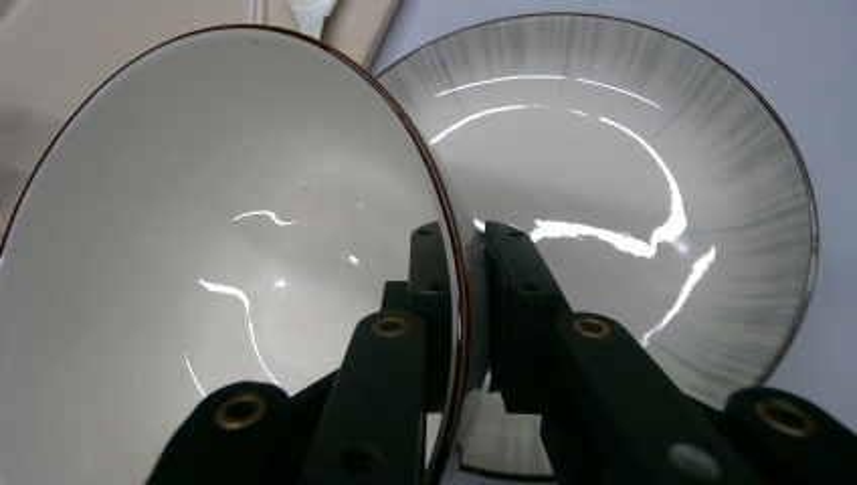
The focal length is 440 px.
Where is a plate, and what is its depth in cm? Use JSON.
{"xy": [611, 146], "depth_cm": 18.2}
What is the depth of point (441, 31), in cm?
24.3
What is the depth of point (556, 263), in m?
0.173
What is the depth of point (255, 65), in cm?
11.4
